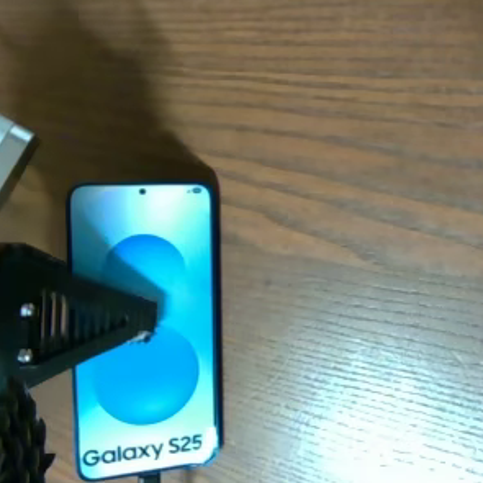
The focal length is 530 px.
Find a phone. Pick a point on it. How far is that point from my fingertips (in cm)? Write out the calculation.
Where the fingertips would meet: pixel (282, 417), depth ≈ 9.5 cm
Phone: pixel (144, 225), depth ≈ 27.8 cm
Ahead = object depth - fingertip depth = 27.8 - 9.5 = 18.3 cm
Right of the fingertips ≈ -7.2 cm
Down from the fingertips ≈ -3.3 cm
Straight-line distance = √(ahead² + right² + down²) = √(18.3² + (-7.2)² + (-3.3)²) = 19.9 cm
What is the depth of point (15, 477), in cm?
8.4
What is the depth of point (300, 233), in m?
0.273
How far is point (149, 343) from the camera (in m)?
0.279
